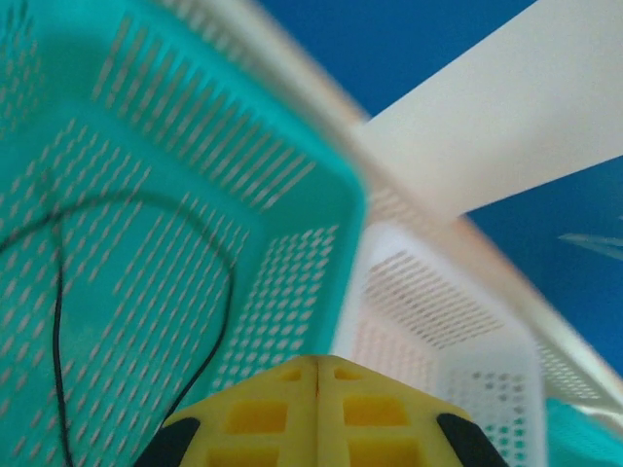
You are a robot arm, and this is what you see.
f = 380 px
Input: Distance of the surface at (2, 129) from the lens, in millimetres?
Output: 242 millimetres
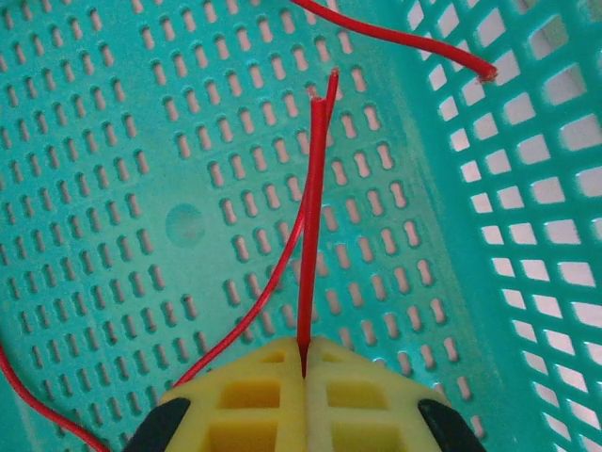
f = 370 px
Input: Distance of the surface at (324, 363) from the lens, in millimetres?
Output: 77 millimetres
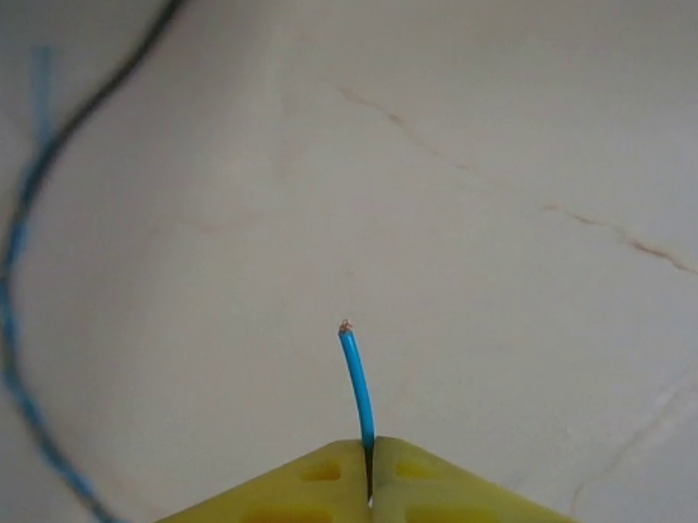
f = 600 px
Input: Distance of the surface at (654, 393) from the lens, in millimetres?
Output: 158 millimetres
